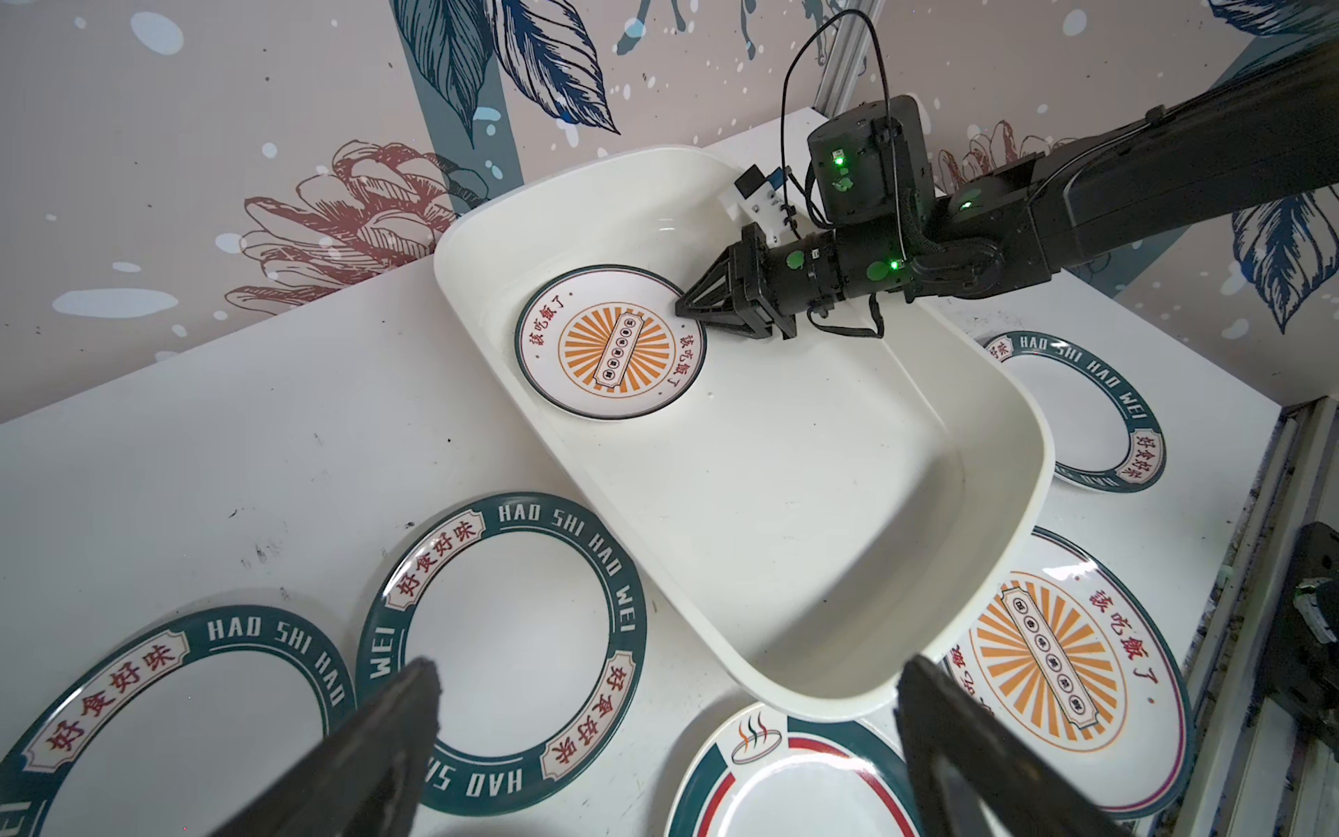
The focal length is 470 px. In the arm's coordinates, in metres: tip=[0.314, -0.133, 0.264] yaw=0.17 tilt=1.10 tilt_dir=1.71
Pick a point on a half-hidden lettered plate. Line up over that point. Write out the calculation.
Half-hidden lettered plate: at (509, 597)
Where the gripper would land: (631, 749)
Error right in the image ~ -0.089 m
Error up in the image ~ 0.083 m
Image right, in the arm's axes = (cos(yaw), sin(yaw)) = (cos(0.17), sin(0.17)) = (0.986, 0.169)
Image up, in the arm's axes = (-sin(yaw), cos(yaw)) = (-0.169, 0.986)
Move = error right * image right + error up * image up = -0.089 * (0.986, 0.169) + 0.083 * (-0.169, 0.986) = (-0.102, 0.067) m
Target = tip + move = (0.314, -0.133) + (-0.102, 0.067) = (0.212, -0.066) m
Distance to move = sqrt((-0.102)**2 + 0.067**2) = 0.122 m
Lined up before moving (within 0.02 m)? 0.122 >= 0.02, so no
